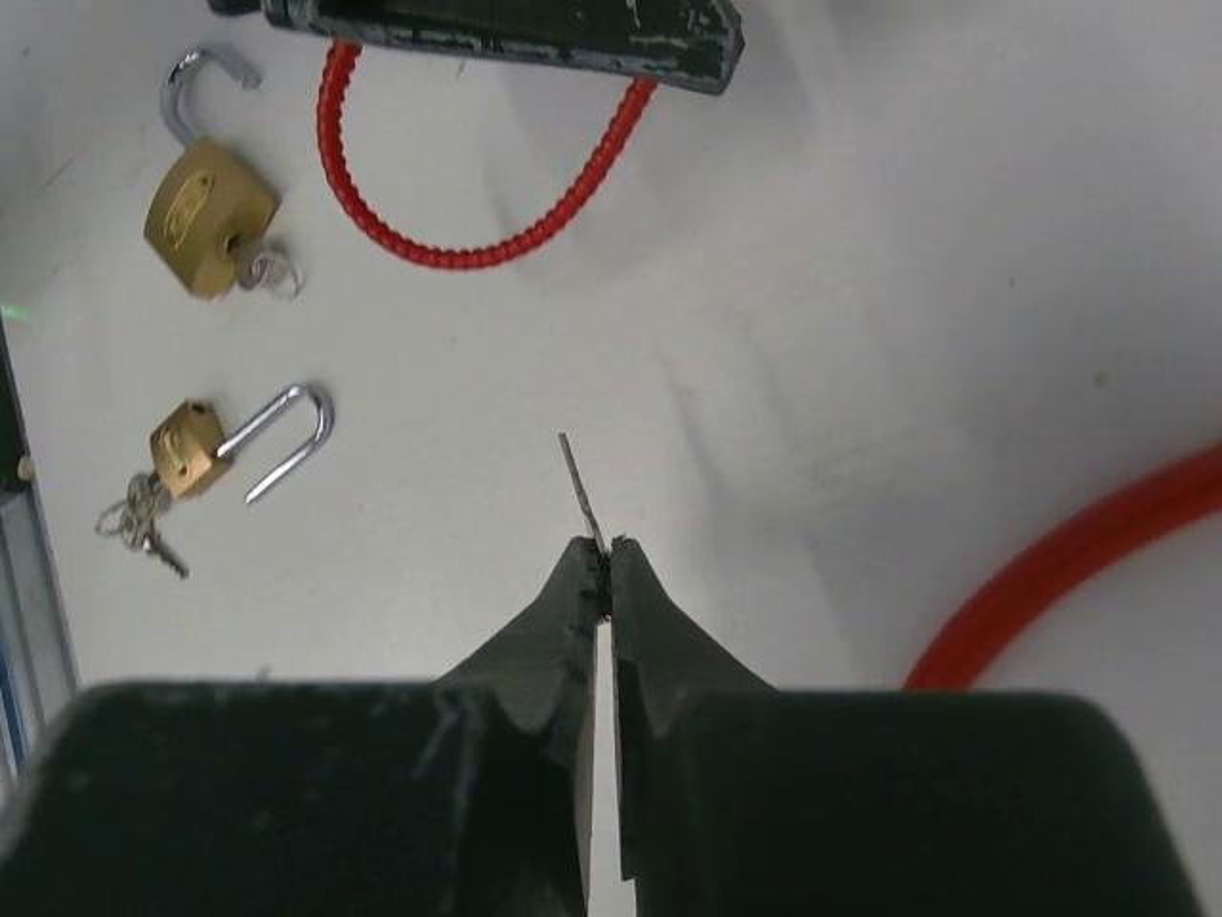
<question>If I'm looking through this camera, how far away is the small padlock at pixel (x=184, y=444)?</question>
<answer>280 mm</answer>
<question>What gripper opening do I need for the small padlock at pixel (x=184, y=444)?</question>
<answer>30 mm</answer>
